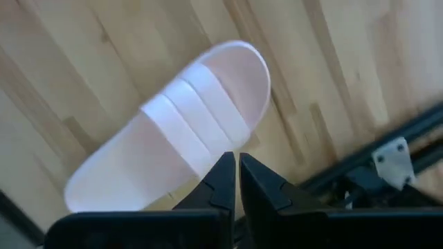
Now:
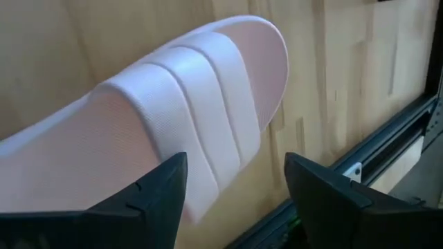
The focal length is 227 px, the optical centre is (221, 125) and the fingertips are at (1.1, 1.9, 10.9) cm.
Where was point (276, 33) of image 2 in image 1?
[253, 52]
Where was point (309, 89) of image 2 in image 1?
[319, 76]
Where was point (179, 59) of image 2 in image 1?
[174, 90]
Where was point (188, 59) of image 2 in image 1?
[179, 89]
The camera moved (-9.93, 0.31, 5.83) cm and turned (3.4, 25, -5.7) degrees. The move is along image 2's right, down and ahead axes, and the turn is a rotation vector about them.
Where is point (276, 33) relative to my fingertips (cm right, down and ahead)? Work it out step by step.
In image 1: (253, 52)
Lens distortion: small
Corrected for the turn = (253, 52) rotated by (-3.4, -25, 5.7) degrees = (159, 63)
Shift in x = 159 − 276 = -117 px
Pixels from centre = 159 − 221 = -62 px
Depth = (focal length × move right − pixels from centre × move ahead) / shift = (227 × (-9.93) − (-62) × 5.83) / (-117) = (-2254.11 − (-361.46)) / (-117) = -1892.65 / (-117) = 16.2 cm
Right of the camera = (x − centre x) × depth / focal length = (276 − 221) × 16.2 / 227 = 3.9 cm
Down from the camera = (y − centre y) × depth / focal length = (33 − 125) × 16.2 / 227 = -6.6 cm
From the fingertips = (right, down, depth) − fingertips = (3.9, -6.6, 16.2) − (1.1, 1.9, 10.9) = (2.8, -8.5, 5.3) cm
Would the fingertips close on that exact spot? no
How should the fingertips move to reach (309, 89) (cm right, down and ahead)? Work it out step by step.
In image 1: (319, 76)
Lens distortion: small
Corrected for the turn = (319, 76) rotated by (-3.4, -25, 5.7) degrees = (217, 98)
Shift in x = 217 − 309 = -92 px
Pixels from centre = 217 − 221 = -4 px
Depth = (focal length × move right − pixels from centre × move ahead) / shift = (227 × (-9.93) − (-4) × 5.83) / (-92) = (-2254.11 − (-23.32)) / (-92) = -2230.79 / (-92) = 24.2 cm
Right of the camera = (x − centre x) × depth / focal length = (309 − 221) × 24.2 / 227 = 9.4 cm
Down from the camera = (y − centre y) × depth / focal length = (89 − 125) × 24.2 / 227 = -3.8 cm
From the fingertips = (right, down, depth) − fingertips = (9.4, -3.8, 24.2) − (1.1, 1.9, 10.9) = (8.3, -5.7, 13.3) cm
Would the fingertips close on that exact spot? no
